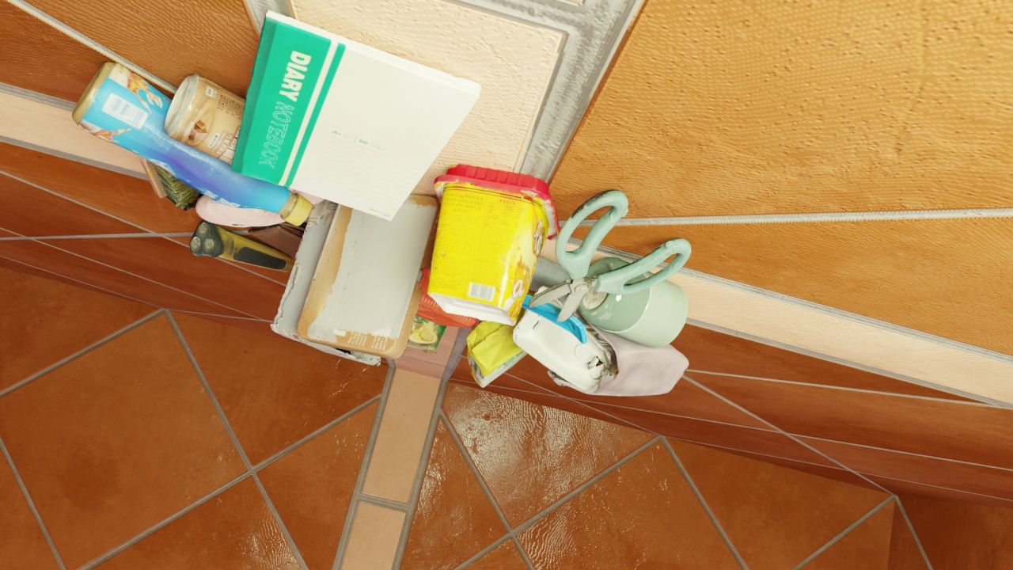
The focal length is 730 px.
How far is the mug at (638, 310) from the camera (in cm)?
84.4
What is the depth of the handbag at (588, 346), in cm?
91.8
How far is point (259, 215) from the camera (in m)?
0.794
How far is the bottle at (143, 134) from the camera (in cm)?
68.5
